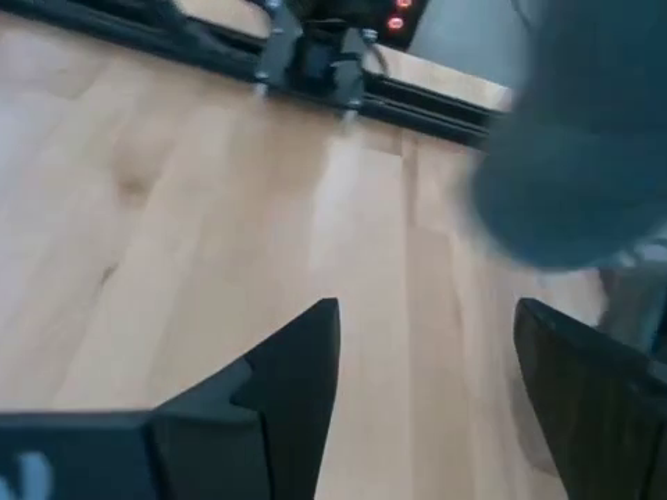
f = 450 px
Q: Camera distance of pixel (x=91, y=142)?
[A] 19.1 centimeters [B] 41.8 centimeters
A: B
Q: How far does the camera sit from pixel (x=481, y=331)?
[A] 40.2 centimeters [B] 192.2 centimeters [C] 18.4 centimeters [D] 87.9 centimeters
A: A
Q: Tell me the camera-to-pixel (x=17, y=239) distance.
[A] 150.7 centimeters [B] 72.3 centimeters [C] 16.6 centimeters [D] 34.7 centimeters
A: D
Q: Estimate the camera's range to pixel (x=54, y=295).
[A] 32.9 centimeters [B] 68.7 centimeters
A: A
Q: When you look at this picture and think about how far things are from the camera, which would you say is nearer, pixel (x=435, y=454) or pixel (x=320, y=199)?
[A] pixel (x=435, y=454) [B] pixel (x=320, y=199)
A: A
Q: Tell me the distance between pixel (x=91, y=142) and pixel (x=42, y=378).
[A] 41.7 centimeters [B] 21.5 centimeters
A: B
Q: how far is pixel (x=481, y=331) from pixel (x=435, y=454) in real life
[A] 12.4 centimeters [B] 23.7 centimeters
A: A
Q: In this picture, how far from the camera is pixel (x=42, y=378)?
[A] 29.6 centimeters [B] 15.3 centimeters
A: A
